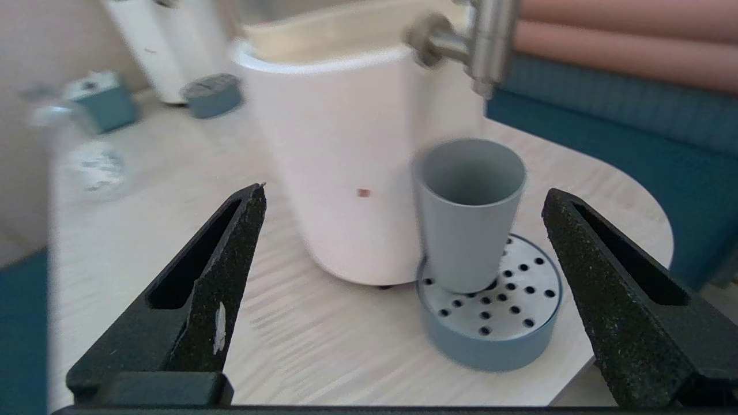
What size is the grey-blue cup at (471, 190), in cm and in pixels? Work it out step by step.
Physical size ≈ 12.7 cm
Endpoints: (467, 138), (481, 289)
Size in the image = √((481 − 467)² + (289 − 138)²) = 152 px
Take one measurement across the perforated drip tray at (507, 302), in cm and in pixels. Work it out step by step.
Physical size ≈ 11.8 cm
Endpoints: (425, 327), (560, 287)
Size in the image = √((560 − 425)² + (327 − 287)²) = 141 px
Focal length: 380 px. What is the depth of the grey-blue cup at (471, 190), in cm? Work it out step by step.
Depth = focal length × physical size / size in the image = 380 × 12.7 / 152 = 31.8 cm
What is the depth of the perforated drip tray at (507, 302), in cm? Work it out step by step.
Depth = focal length × physical size / size in the image = 380 × 11.8 / 141 = 31.8 cm
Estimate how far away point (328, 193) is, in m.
0.320
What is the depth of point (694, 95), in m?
0.924
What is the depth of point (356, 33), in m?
0.279
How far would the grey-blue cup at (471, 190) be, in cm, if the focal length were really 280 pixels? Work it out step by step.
Depth = focal length × physical size / size in the image = 280 × 12.7 / 152 = 23.4 cm
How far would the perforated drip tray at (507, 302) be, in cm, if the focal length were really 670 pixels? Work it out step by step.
Depth = focal length × physical size / size in the image = 670 × 11.8 / 141 = 56.1 cm
